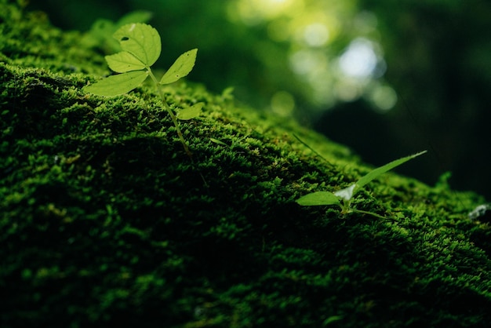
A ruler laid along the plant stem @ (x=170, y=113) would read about 0.044 m.
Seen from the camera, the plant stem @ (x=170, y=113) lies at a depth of 0.181 m.
